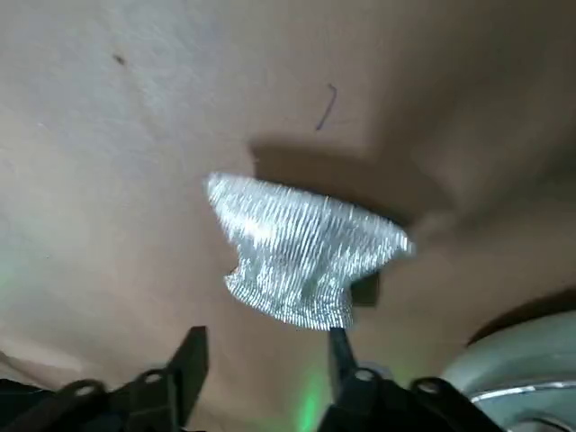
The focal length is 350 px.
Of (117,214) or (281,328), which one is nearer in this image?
(117,214)

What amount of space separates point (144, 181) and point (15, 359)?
2.290 feet

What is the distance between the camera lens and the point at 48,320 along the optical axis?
426 millimetres

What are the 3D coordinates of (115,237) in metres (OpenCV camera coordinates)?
(-0.120, 0.014, 0.239)

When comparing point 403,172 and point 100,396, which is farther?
point 403,172

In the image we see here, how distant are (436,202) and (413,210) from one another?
0.011 metres

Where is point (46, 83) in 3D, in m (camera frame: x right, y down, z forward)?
(-0.109, -0.060, 0.155)

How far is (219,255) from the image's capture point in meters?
0.224

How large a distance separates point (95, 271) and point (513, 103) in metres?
0.304

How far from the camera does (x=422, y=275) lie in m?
0.190

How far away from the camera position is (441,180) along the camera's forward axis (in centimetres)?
14.2

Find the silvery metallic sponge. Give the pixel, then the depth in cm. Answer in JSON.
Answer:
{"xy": [301, 248], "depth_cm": 15.3}

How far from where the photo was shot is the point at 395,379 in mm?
299

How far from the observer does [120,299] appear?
0.320 meters

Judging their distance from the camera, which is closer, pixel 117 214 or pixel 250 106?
pixel 250 106

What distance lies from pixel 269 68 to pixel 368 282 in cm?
13.4

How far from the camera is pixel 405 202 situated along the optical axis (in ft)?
0.509

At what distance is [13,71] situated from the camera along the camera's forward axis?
0.155m
